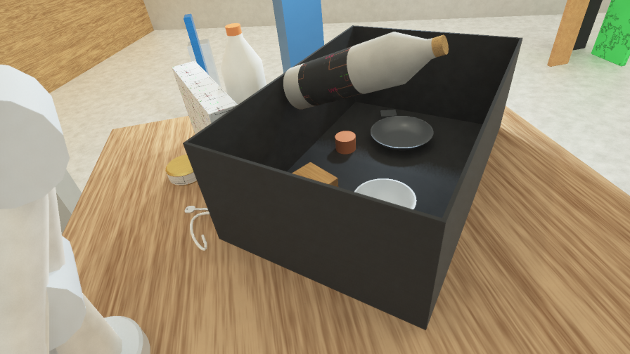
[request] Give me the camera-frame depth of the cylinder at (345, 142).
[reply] 85.3 centimetres
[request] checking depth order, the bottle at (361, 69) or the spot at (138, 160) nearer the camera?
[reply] The bottle at (361, 69)
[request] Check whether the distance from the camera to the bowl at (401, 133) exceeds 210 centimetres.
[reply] No
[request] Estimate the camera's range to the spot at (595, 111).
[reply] 217.9 centimetres
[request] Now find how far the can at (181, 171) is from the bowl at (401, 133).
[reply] 54.0 centimetres
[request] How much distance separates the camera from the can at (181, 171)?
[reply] 82.6 centimetres
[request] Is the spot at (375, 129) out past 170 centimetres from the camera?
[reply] No
